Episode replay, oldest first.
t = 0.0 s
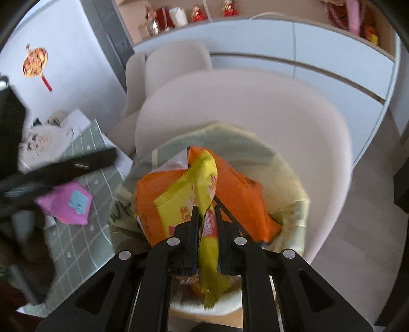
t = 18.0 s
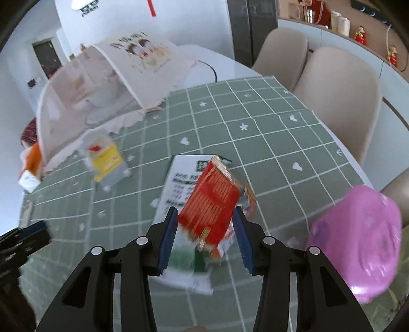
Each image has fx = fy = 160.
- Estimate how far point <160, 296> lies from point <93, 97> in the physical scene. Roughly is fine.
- 54 cm
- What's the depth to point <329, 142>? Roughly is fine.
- Close to 21 cm.
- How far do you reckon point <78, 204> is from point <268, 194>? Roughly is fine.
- Straight line: 31 cm.
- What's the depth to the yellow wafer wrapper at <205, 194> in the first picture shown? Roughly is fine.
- The camera is 11 cm from the yellow wafer wrapper at <205, 194> in the first picture shown.
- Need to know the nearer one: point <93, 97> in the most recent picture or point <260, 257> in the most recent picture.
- Point <260, 257> in the most recent picture.
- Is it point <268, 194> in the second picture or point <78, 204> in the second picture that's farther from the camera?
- It would be point <78, 204> in the second picture.
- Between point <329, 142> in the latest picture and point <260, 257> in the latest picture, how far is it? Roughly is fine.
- Roughly 25 cm.
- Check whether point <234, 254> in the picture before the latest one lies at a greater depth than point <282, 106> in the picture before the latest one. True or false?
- false
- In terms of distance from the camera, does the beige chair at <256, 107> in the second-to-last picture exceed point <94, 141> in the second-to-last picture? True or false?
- false
